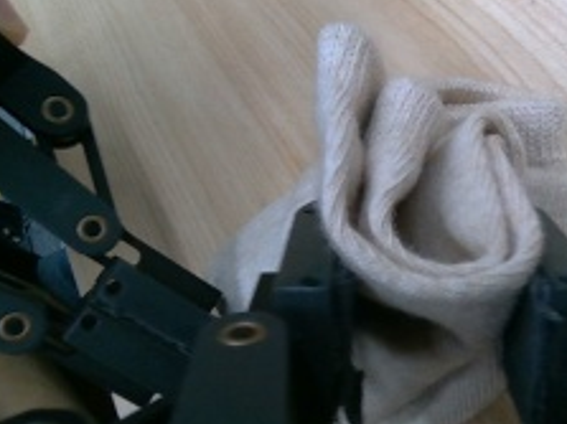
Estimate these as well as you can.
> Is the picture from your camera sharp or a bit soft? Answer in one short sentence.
The picture is a bit soft and low in detail.
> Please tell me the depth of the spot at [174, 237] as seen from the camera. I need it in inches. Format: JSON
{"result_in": 6.7}
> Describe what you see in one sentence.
Black gripper jaws are closed around a bunched beige knitted fabric item, which looks like a sock, above a light wood-grain surface.
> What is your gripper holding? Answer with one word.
Sock
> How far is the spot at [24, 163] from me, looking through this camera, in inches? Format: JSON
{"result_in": 4.0}
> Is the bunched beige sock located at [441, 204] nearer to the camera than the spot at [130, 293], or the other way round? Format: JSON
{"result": "bunched beige sock located at [441, 204]"}
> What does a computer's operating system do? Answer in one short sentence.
It manages the computer's hardware and lets other programs run.
